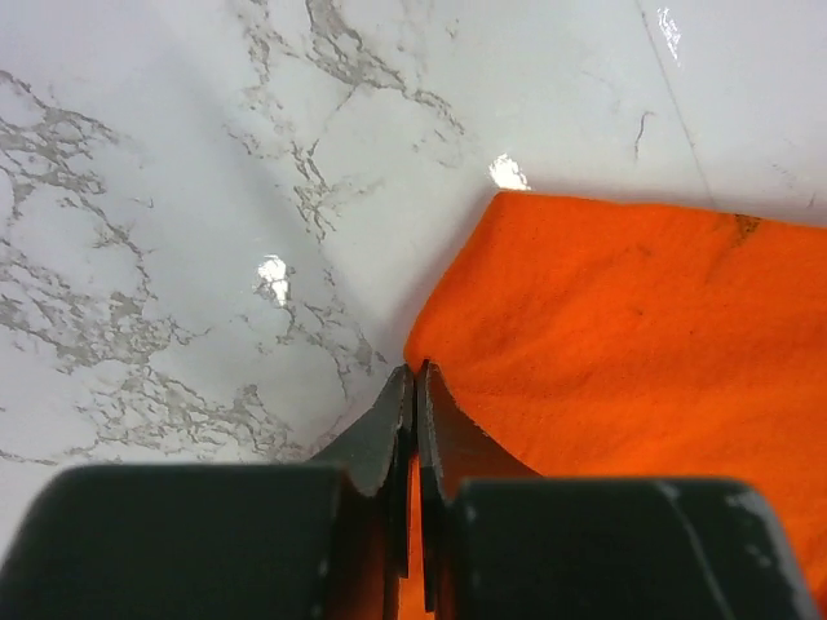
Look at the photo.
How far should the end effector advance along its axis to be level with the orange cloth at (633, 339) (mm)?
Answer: 11 mm.
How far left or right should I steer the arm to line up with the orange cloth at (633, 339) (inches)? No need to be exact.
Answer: 3 in to the right.
